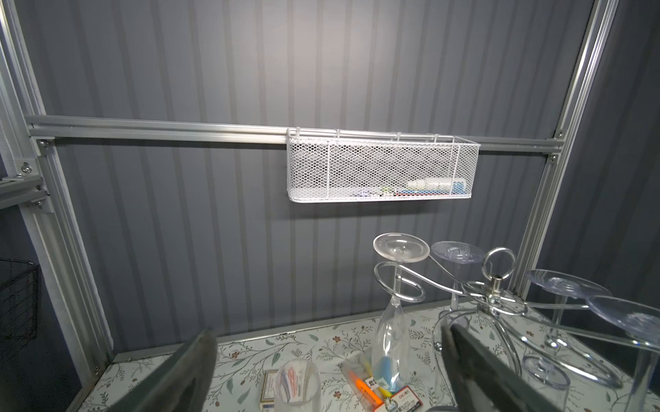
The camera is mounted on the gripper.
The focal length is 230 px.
- Point (182, 317) is it farther from camera than point (130, 34)?
A: No
B: Yes
- B
- Estimate how far point (451, 62) lies from point (256, 218) in the physical scene.
A: 80.0 centimetres
B: 56.2 centimetres
- B
- At what distance from the camera does point (259, 370) appear?
A: 49.6 centimetres
B: 69.7 centimetres
C: 35.3 centimetres
D: 25.1 centimetres
- A
- Point (256, 218) closer than 80 centimetres to the lens?
A: Yes
B: No
- A
